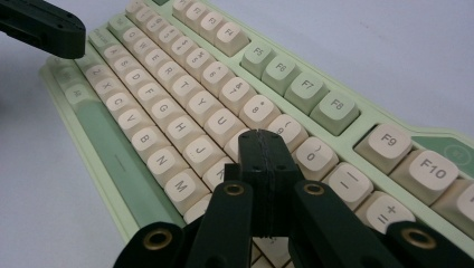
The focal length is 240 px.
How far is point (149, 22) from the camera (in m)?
0.187
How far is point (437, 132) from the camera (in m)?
0.114
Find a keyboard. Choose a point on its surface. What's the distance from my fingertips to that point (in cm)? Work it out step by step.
Where the fingertips would meet: pixel (255, 148), depth ≈ 11.2 cm
Keyboard: pixel (181, 80), depth ≈ 15.4 cm
Forward = object depth − fingertip depth = 15.4 − 11.2 = 4.2 cm
Right of the fingertips ≈ -4.3 cm
Down from the fingertips ≈ -4.0 cm
Distance = √(forward² + right² + down²) = √(4.2² + (-4.3)² + (-4.0)²) = 7.2 cm
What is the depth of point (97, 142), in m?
0.144
